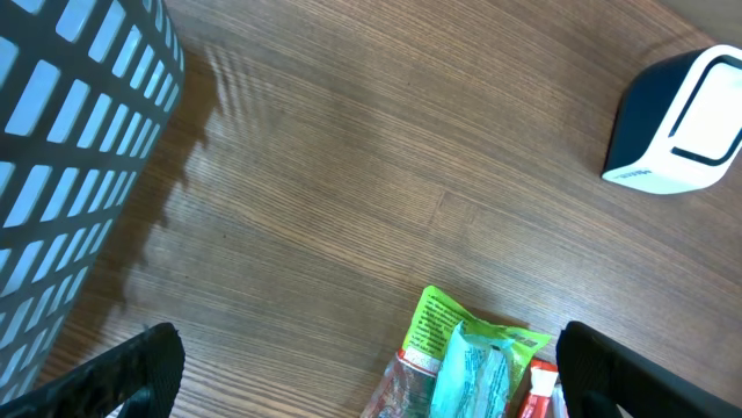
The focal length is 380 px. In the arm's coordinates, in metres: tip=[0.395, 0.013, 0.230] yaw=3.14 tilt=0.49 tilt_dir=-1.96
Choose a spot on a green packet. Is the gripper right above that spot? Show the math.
Green packet: pixel (438, 315)
Spot straight below the gripper: (317, 245)
Gap right in the image ≈ 0.105 m
Gap up in the image ≈ -0.061 m
Image right, in the arm's axes = (cos(yaw), sin(yaw)) = (cos(3.14), sin(3.14)) = (-1.000, 0.002)
Image up, in the arm's axes = (-sin(yaw), cos(yaw)) = (-0.002, -1.000)
Move = gap right × image right + gap up × image up = 0.105 × (-1.000, 0.002) + (-0.061) × (-0.002, -1.000) = (-0.105, 0.061) m
New position = tip + move = (0.395, 0.013) + (-0.105, 0.061) = (0.290, 0.074) m
Distance to move = √((-0.105)² + 0.061²) = 0.121 m
Lined up (within 0.02 m)? 0.121 ≥ 0.02, so no
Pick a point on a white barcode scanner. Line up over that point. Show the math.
White barcode scanner: pixel (676, 139)
Spot straight below the gripper: (317, 245)
Gap right in the image ≈ 0.303 m
Gap up in the image ≈ 0.095 m
Image right, in the arm's axes = (cos(yaw), sin(yaw)) = (cos(3.14), sin(3.14)) = (-1.000, 0.002)
Image up, in the arm's axes = (-sin(yaw), cos(yaw)) = (-0.002, -1.000)
Move = gap right × image right + gap up × image up = 0.303 × (-1.000, 0.002) + 0.095 × (-0.002, -1.000) = (-0.303, -0.094) m
New position = tip + move = (0.395, 0.013) + (-0.303, -0.094) = (0.092, -0.081) m
Distance to move = √((-0.303)² + (-0.094)²) = 0.317 m
Lined up before the move (within 0.02 m)? 0.317 ≥ 0.02, so no
